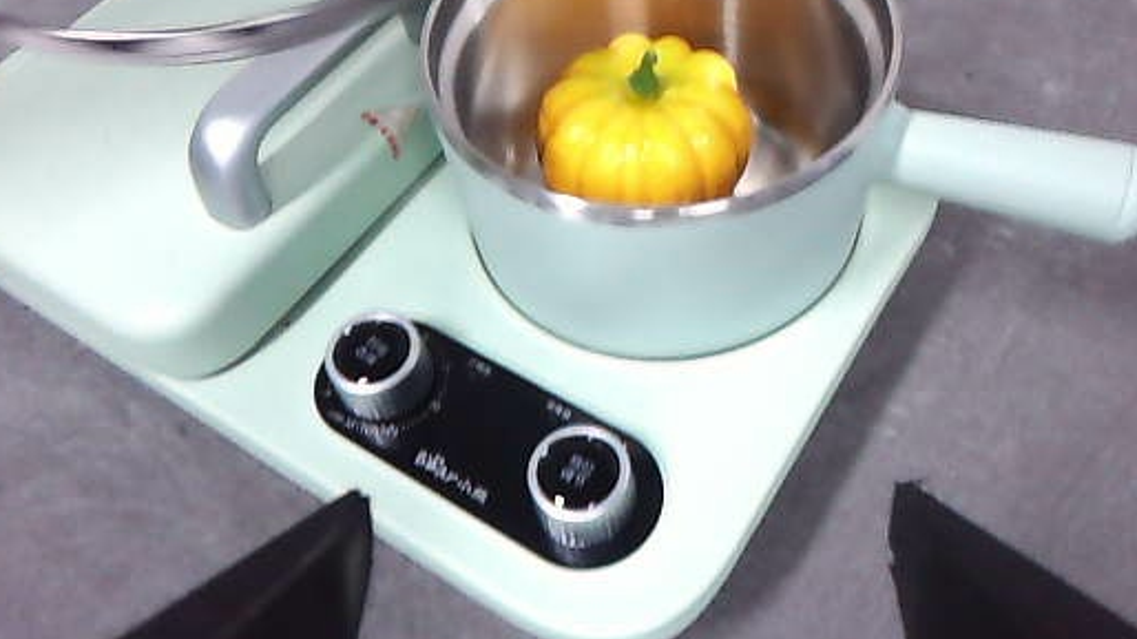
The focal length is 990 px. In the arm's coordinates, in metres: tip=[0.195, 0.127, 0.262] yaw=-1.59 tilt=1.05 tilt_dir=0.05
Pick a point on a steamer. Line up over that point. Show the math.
Steamer: at (666, 275)
Going straight down, the gripper lands: below the image
Offset right in the image ≈ -0.003 m
Offset up in the image ≈ 0.141 m
Image right, in the arm's axes = (cos(yaw), sin(yaw)) = (cos(-1.59), sin(-1.59)) = (-0.019, -1.000)
Image up, in the arm's axes = (-sin(yaw), cos(yaw)) = (1.000, -0.019)
Move = offset right * image right + offset up * image up = -0.003 * (-0.019, -1.000) + 0.141 * (1.000, -0.019) = (0.141, 0.000) m
Target = tip + move = (0.195, 0.127) + (0.141, 0.000) = (0.336, 0.127) m
Length of the move = sqrt(0.141^2 + 0.000^2) = 0.141 m
Lined up before moving (within 0.02 m)? 0.141 >= 0.02, so no
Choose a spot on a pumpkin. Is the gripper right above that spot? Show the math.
Pumpkin: at (644, 120)
Going straight down, the gripper lands: below the image
Offset right in the image ≈ -0.009 m
Offset up in the image ≈ 0.212 m
Image right, in the arm's axes = (cos(yaw), sin(yaw)) = (cos(-1.59), sin(-1.59)) = (-0.019, -1.000)
Image up, in the arm's axes = (-sin(yaw), cos(yaw)) = (1.000, -0.019)
Move = offset right * image right + offset up * image up = -0.009 * (-0.019, -1.000) + 0.212 * (1.000, -0.019) = (0.212, 0.005) m
Target = tip + move = (0.195, 0.127) + (0.212, 0.005) = (0.407, 0.132) m
Length of the move = sqrt(0.212^2 + 0.005^2) = 0.212 m
Lined up (within 0.02 m)? 0.212 >= 0.02, so no
